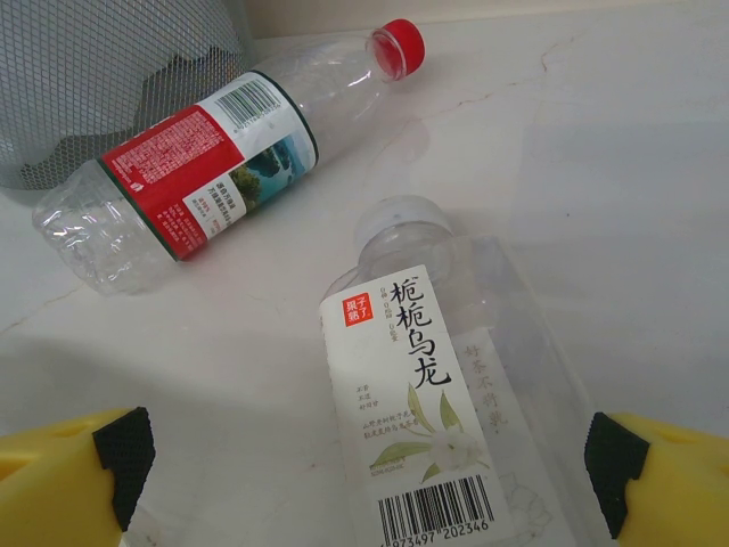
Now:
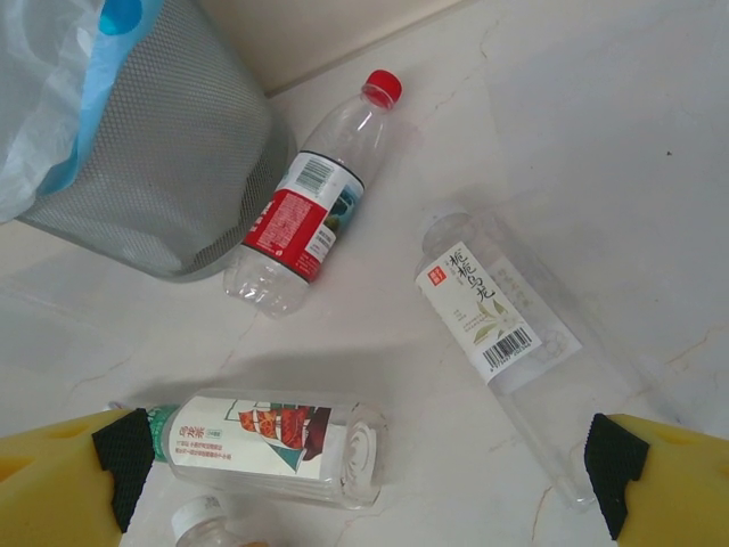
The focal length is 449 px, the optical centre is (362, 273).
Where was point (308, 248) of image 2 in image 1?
[188, 201]
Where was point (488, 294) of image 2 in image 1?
[435, 378]
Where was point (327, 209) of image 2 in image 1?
[245, 156]
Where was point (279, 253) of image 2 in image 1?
[137, 188]
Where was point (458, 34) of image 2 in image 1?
[518, 38]
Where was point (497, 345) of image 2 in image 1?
[414, 497]
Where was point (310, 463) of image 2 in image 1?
out of view
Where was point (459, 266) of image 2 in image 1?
[403, 306]
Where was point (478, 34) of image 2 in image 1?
[544, 45]
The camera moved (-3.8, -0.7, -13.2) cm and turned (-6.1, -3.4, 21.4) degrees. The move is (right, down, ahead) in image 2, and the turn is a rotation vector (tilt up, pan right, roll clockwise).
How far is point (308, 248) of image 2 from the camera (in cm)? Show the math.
Match in image 1: (188, 201)
Lens distortion: small
With the camera's turn undone = (188, 201) rotated by (6.1, 3.4, -21.4) degrees = (192, 218)
Shift in x = 192 − 308 = -116 px
Pixels from centre = 192 − 362 = -170 px
Depth = (focal length × move right − pixels from centre × move ahead) ÷ shift = (449 × (-3.8) − (-170) × (-13.2)) ÷ (-116) = (-1706.2 − 2244) ÷ (-116) = -3950.2 ÷ (-116) = 34.1 cm
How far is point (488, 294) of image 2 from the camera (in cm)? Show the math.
Match in image 1: (435, 378)
Lens distortion: small
With the camera's turn undone = (435, 378) rotated by (6.1, 3.4, -21.4) degrees = (485, 292)
Shift in x = 485 − 488 = -3 px, too small to triangulate
Depth by eye ≈ 25.2 cm
